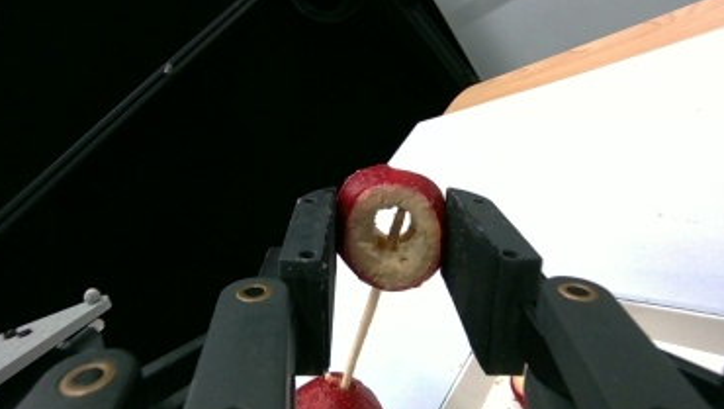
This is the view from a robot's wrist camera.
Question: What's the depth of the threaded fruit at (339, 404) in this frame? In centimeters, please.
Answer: Roughly 12.2 cm.

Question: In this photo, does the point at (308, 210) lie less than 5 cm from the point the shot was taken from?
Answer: Nope.

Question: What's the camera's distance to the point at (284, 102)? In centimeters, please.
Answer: Roughly 137.9 cm.

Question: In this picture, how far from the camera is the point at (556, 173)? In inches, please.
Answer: Roughly 12.7 in.

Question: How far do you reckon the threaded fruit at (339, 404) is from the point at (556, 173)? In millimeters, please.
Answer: Roughly 264 mm.

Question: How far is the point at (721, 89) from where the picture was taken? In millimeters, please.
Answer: Roughly 265 mm.

